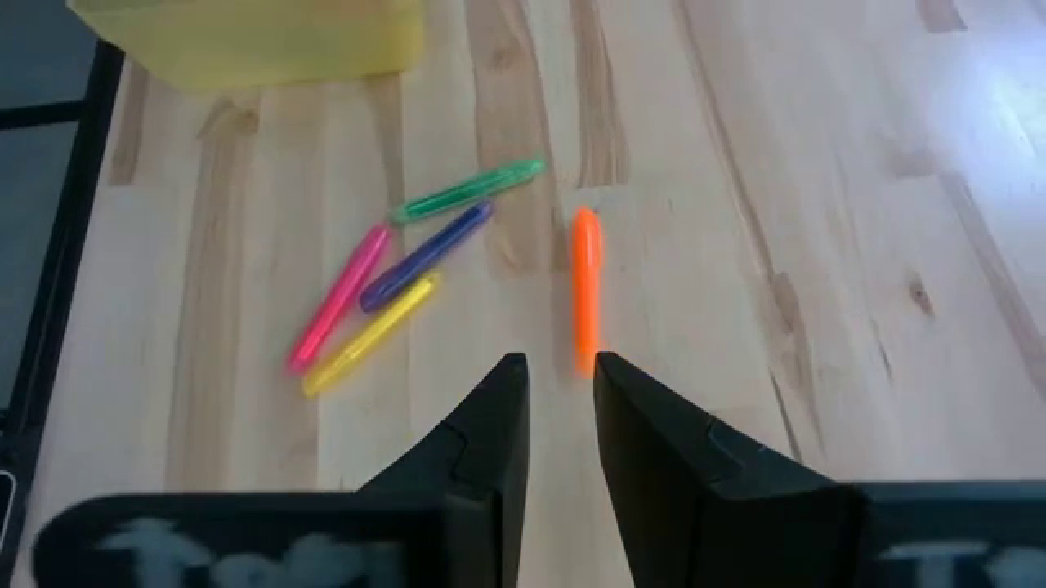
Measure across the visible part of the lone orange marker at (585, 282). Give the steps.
True size ≈ 9.3 cm
Edges: (585, 206), (585, 378)
Apparent size = 378 - 206 = 172 px
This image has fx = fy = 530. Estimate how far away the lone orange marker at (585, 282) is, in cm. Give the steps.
Distance from the camera = focal length × true size / apparent size = 530 × 9.3 / 172 = 28.7 cm
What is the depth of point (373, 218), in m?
0.30
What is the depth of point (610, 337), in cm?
26.7
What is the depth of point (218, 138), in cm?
32.6
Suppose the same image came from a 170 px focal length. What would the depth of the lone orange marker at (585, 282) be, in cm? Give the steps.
Distance from the camera = focal length × true size / apparent size = 170 × 9.3 / 172 = 9.2 cm
